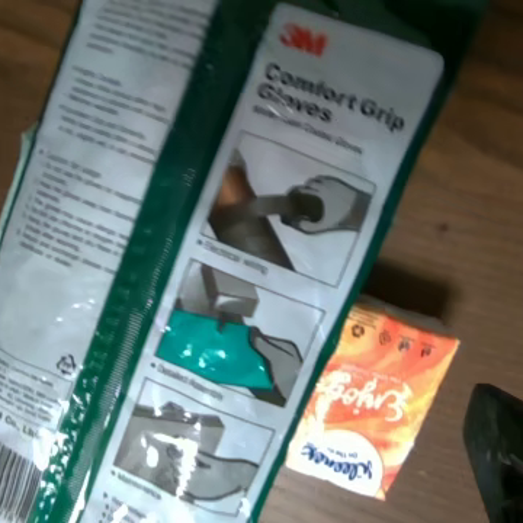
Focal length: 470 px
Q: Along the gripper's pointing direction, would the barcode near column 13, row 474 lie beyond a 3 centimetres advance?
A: Yes.
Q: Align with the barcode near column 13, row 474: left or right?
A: left
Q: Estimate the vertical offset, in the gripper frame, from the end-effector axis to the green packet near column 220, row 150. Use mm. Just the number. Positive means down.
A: -37
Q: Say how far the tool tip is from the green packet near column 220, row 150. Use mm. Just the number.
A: 101
